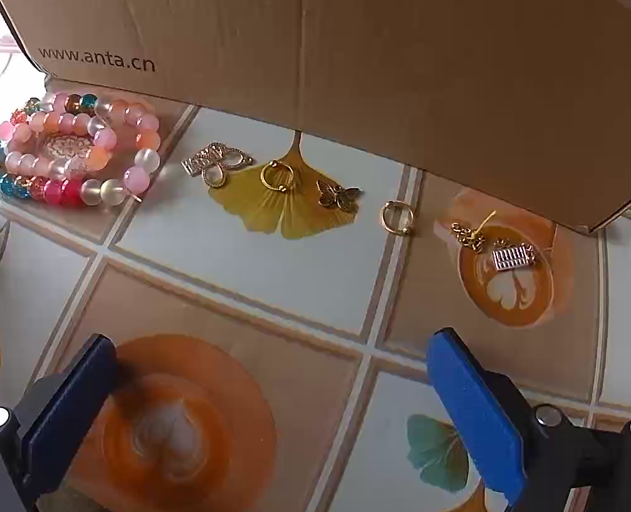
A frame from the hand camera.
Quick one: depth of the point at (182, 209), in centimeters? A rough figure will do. 15 centimeters.
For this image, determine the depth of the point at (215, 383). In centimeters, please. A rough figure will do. 12 centimeters.
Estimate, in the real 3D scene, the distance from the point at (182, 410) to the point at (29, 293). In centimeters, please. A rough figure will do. 8 centimeters.
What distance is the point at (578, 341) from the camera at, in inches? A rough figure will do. 6 inches.
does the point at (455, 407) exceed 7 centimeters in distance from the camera Yes.
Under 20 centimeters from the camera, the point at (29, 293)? Yes.
